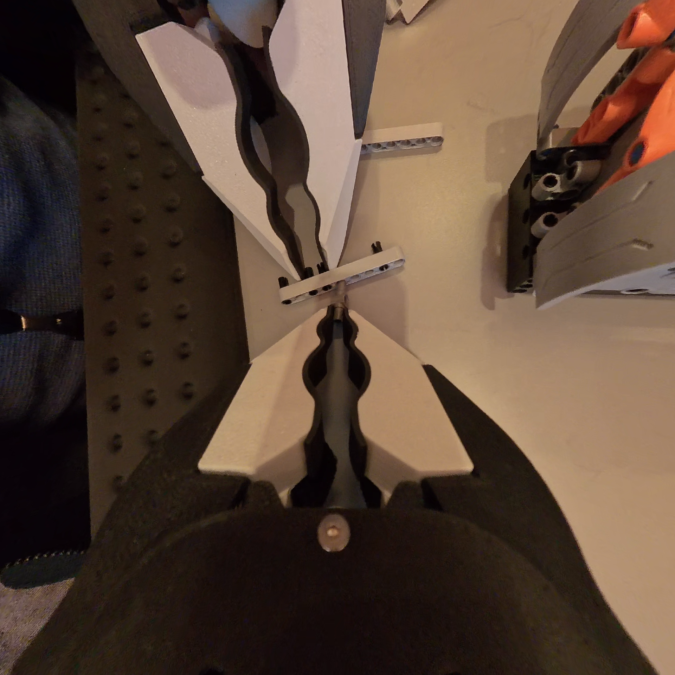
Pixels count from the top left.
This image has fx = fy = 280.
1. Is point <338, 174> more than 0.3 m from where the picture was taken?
no
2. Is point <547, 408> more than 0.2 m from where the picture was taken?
no
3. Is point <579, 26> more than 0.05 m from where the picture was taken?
yes
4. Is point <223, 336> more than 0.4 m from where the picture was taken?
no
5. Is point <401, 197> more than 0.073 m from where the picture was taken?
yes
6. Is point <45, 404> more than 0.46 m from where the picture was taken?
no
